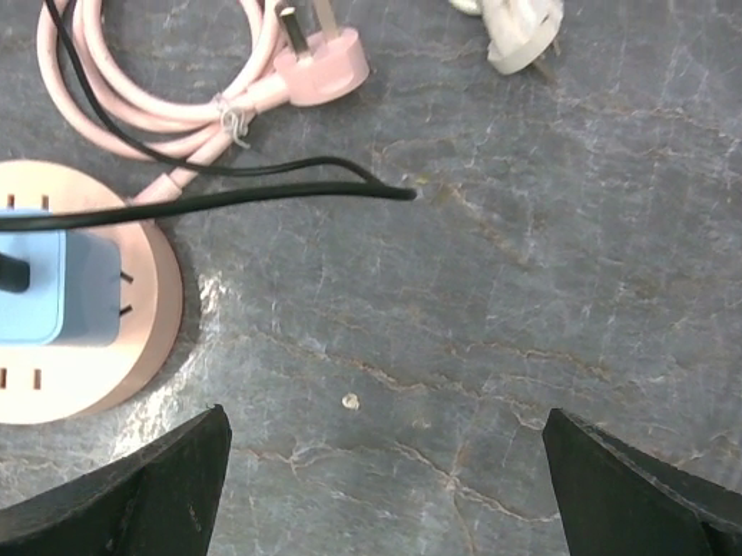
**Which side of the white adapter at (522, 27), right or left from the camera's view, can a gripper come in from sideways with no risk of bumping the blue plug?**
right

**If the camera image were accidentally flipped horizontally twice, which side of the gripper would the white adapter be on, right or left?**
right

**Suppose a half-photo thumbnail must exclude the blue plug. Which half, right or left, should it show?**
right

